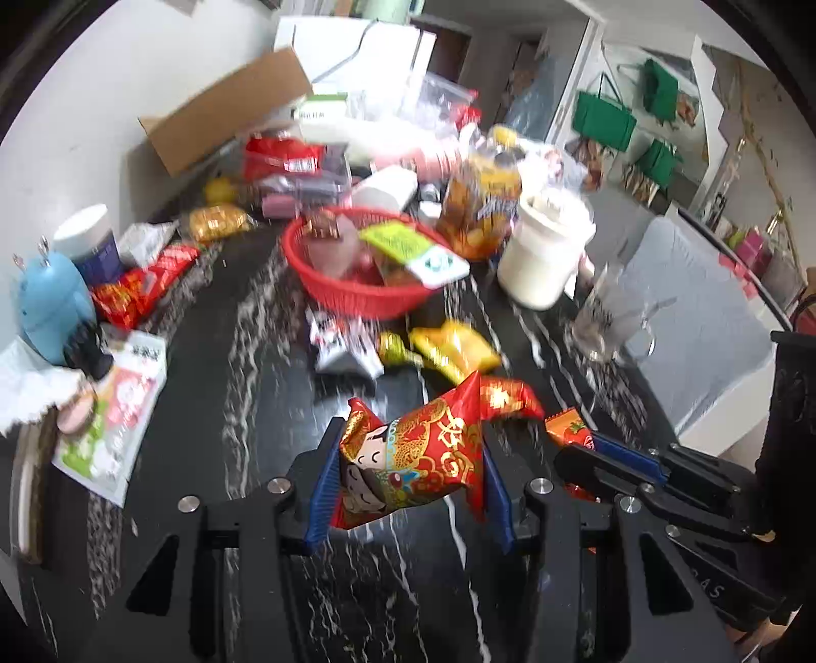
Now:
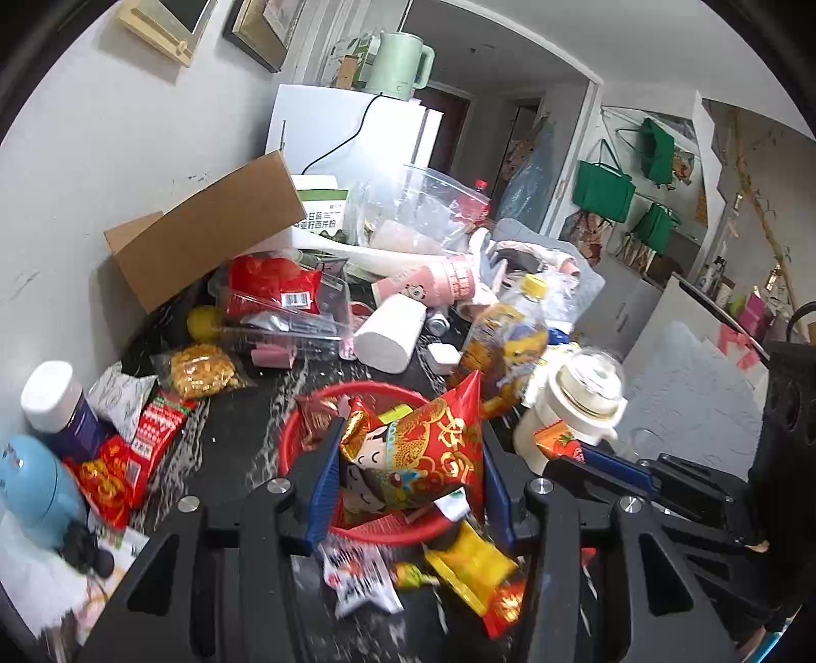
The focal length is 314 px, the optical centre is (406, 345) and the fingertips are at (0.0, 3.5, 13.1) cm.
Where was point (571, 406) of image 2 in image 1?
[540, 217]
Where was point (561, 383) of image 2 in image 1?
[532, 205]
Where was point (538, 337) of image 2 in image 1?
[511, 175]
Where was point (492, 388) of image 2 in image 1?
[473, 222]
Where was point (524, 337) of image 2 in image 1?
[497, 173]
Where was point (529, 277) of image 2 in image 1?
[501, 132]
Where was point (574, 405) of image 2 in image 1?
[542, 216]
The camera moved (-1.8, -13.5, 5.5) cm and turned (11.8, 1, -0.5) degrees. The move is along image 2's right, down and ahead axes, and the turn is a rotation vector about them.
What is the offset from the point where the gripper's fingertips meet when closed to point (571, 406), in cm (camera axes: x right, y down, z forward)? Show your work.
Same point in image 1: (540, 217)
Lens distortion: too large to triangulate
Depth by eye ≈ 27.4 cm
Right of the camera ≈ 16.3 cm
Down from the camera ≈ 6.0 cm
From the fingertips = (right, down, depth) - fingertips = (16.3, 6.0, 27.4) - (0.0, 3.5, 13.1) = (16.3, 2.5, 14.3) cm
Would the fingertips close on that exact spot? no
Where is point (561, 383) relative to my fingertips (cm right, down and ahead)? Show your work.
Same point in image 1: (532, 205)
Lens distortion: too large to triangulate
Depth by eye ≈ 31.2 cm
Right of the camera ≈ 17.0 cm
Down from the camera ≈ 4.2 cm
From the fingertips = (right, down, depth) - fingertips = (17.0, 4.2, 31.2) - (0.0, 3.5, 13.1) = (17.0, 0.7, 18.1) cm
Would the fingertips close on that exact spot? no
